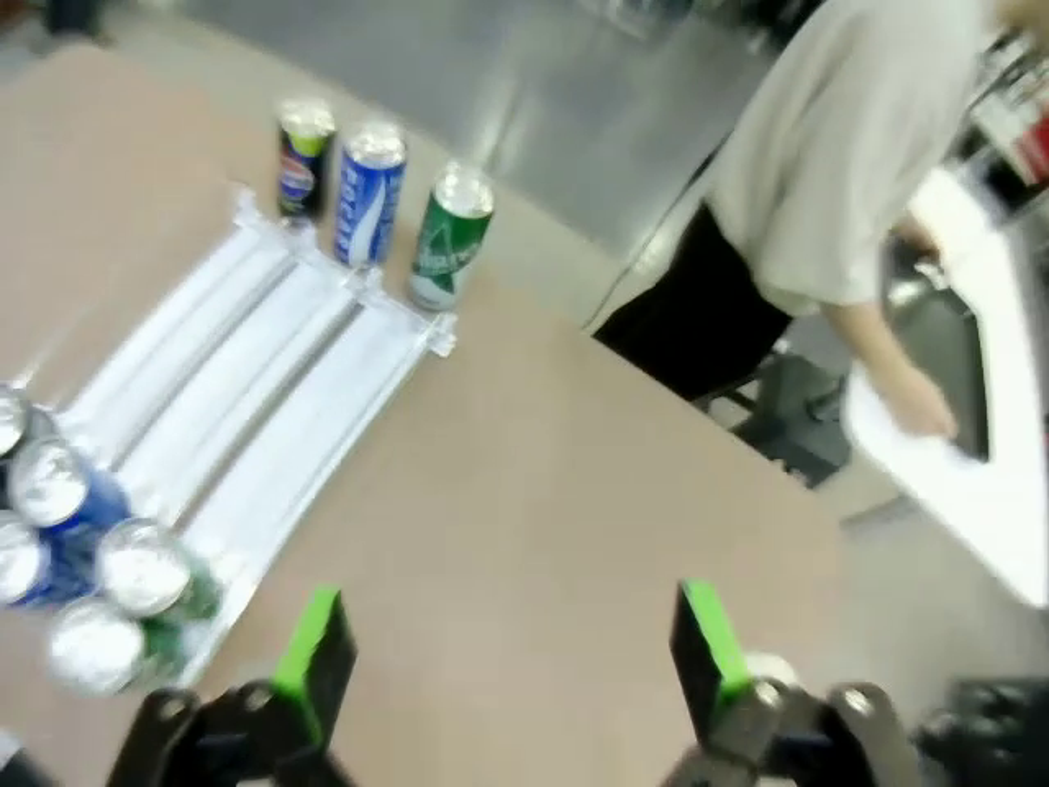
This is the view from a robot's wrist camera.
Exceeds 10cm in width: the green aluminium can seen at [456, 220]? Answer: no
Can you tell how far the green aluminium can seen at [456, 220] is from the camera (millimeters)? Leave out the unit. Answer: 421
